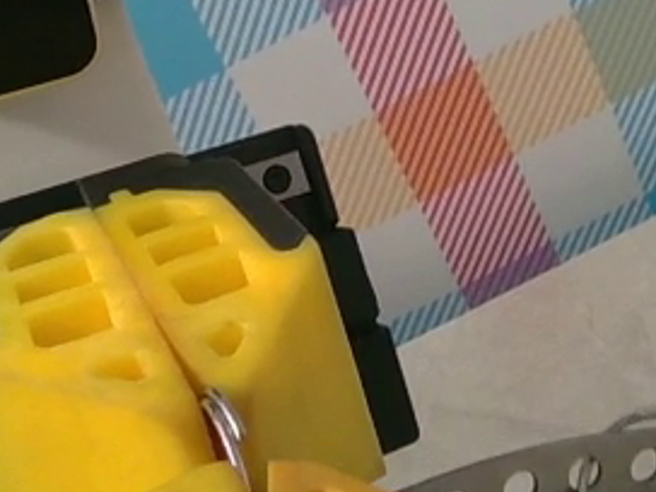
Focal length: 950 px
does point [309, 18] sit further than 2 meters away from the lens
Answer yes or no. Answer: No
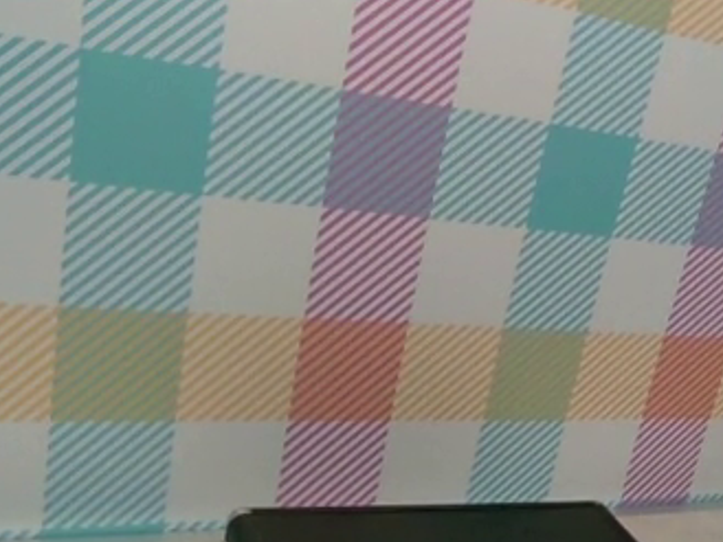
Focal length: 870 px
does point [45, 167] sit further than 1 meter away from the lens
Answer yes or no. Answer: No
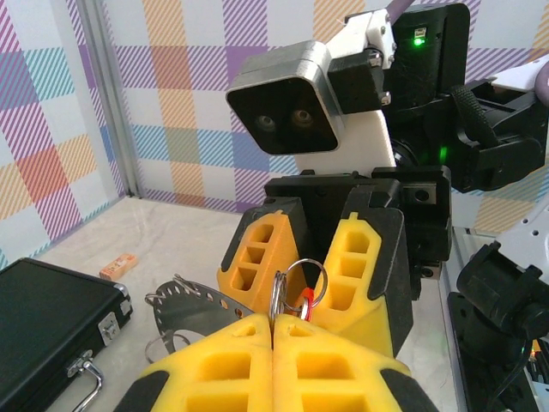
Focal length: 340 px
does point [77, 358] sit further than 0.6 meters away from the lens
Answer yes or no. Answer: No
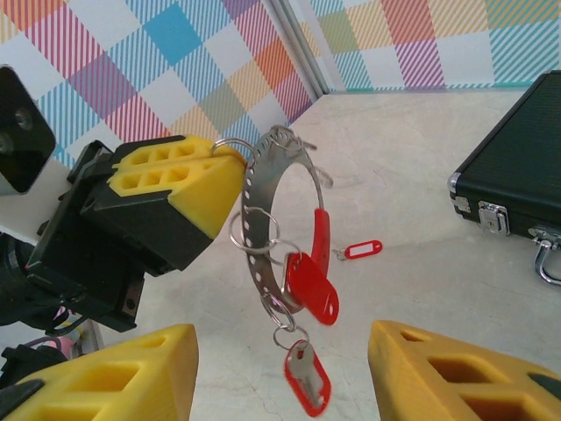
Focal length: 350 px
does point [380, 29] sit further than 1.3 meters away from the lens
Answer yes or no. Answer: No
